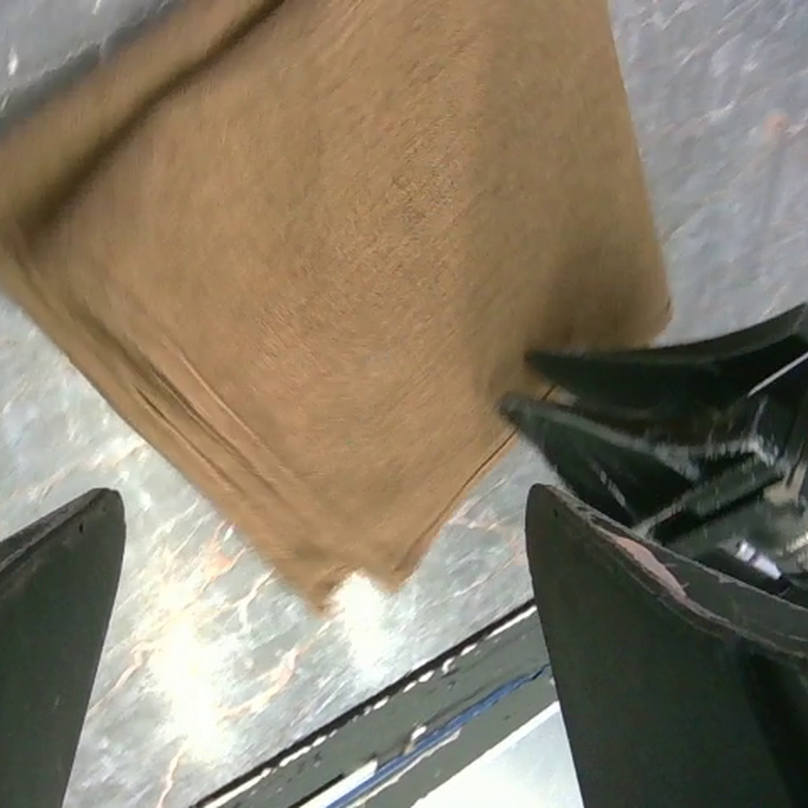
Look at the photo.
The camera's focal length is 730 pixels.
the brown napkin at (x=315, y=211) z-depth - 10.1 inches.
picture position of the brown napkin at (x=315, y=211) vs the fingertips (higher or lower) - Higher.
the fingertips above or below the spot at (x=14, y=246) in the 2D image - Below.
